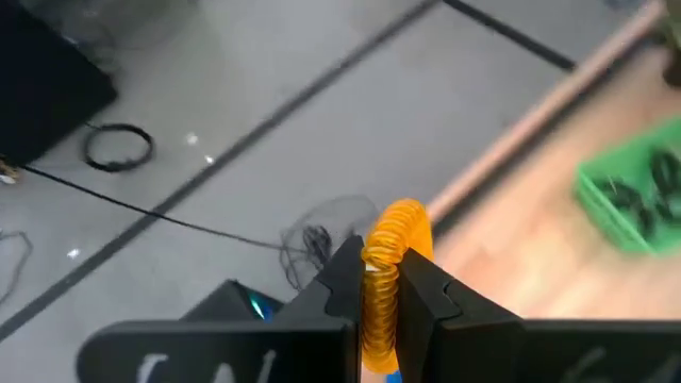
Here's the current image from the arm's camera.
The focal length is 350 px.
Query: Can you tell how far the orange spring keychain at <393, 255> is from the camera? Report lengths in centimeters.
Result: 8.7 cm
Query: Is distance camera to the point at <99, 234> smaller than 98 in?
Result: yes
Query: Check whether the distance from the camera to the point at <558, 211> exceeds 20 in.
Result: no
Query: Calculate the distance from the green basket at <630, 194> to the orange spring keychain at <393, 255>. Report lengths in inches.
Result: 18.0 in
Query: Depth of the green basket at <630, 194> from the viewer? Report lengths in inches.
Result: 16.0 in
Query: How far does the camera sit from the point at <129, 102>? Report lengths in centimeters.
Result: 189.1 cm
